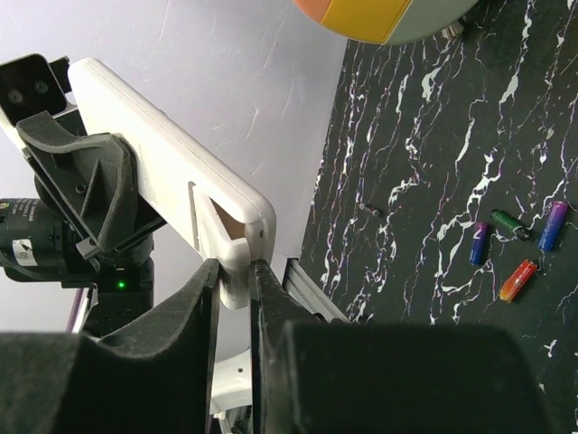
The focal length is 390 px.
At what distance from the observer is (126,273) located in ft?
1.115

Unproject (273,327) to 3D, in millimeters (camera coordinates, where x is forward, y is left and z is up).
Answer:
(80, 3, -23)

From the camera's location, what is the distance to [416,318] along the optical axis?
0.491 m

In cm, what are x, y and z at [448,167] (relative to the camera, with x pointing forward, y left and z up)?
(47.3, -18.4, 5.7)

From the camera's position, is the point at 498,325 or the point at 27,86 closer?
the point at 27,86

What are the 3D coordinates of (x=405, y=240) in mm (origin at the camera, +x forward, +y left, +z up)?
(526, -150, -30)

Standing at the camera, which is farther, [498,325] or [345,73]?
[345,73]

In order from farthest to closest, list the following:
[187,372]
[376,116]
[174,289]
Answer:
[174,289] → [376,116] → [187,372]

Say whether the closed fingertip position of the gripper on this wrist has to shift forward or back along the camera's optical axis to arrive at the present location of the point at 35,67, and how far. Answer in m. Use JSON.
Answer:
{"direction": "forward", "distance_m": 0.105}

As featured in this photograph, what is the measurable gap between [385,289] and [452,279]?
11.9 cm

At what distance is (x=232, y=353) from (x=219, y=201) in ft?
2.599

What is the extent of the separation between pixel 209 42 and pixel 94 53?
0.626 feet

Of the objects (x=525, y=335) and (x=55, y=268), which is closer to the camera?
(x=55, y=268)

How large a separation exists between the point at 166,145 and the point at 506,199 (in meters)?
0.359

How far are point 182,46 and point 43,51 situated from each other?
0.220 metres

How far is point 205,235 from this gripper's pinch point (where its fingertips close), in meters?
0.021

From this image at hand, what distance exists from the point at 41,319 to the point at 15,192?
0.249m

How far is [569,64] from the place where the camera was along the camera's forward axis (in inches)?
14.14

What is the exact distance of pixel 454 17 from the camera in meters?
0.436

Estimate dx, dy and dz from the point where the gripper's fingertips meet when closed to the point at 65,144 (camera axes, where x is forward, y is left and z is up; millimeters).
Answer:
(60, 104, 60)

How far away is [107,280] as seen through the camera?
1.099ft

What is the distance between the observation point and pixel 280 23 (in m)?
0.702

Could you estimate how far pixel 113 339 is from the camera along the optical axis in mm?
70

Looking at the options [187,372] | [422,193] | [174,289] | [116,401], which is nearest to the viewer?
[116,401]

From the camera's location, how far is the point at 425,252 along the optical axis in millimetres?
489

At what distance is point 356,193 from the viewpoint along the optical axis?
649 mm

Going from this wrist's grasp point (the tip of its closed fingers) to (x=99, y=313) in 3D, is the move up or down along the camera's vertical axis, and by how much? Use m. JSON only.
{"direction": "down", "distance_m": 0.069}
